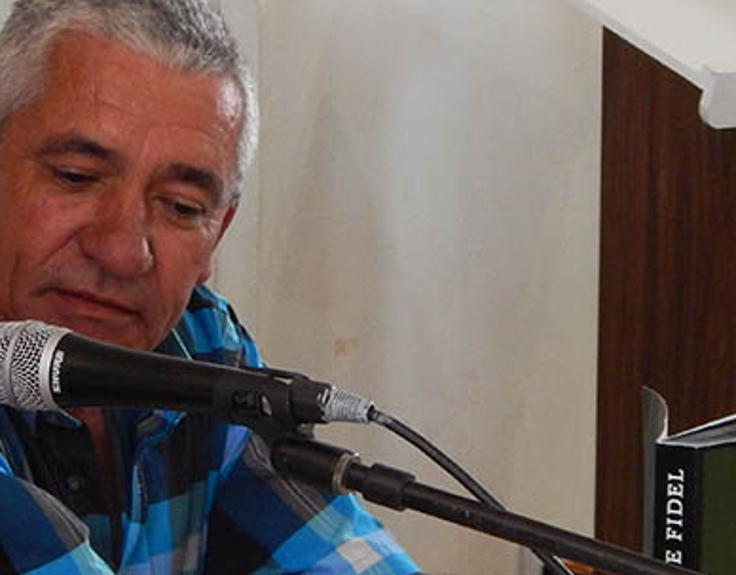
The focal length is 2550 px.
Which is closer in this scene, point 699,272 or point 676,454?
point 676,454

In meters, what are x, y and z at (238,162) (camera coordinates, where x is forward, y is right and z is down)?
(2.29, -0.12, -0.11)

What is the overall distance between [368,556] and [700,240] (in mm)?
1006

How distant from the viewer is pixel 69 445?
2185 millimetres

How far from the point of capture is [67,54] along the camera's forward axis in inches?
88.1

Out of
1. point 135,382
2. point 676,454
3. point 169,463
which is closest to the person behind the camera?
point 135,382

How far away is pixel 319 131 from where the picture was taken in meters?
3.30

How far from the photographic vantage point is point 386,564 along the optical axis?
2371 millimetres

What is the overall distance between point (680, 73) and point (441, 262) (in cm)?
73

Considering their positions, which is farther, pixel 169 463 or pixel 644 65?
pixel 644 65

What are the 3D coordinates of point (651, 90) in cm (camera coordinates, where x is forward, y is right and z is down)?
(324, 35, -25)

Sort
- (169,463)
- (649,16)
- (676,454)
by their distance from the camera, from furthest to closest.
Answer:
(649,16) > (169,463) > (676,454)

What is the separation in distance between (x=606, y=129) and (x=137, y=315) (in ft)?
3.93

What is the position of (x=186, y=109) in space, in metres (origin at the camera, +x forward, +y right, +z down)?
(2.24, -0.16, -0.16)

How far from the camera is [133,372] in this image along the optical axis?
56.4 inches

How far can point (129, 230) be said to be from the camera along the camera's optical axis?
2207 millimetres

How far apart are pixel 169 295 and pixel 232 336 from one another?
0.71ft

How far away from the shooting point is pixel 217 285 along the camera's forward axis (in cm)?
322

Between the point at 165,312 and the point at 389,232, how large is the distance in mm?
1214

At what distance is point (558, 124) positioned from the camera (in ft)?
12.3

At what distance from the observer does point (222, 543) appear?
2.35 metres

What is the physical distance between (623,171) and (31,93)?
47.6 inches

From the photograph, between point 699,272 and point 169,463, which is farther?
point 699,272
